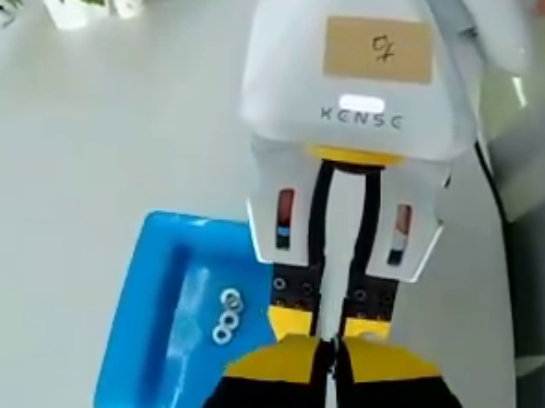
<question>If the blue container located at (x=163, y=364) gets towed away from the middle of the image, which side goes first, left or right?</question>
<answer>left</answer>
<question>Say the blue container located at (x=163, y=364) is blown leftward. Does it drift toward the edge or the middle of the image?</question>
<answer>the edge</answer>
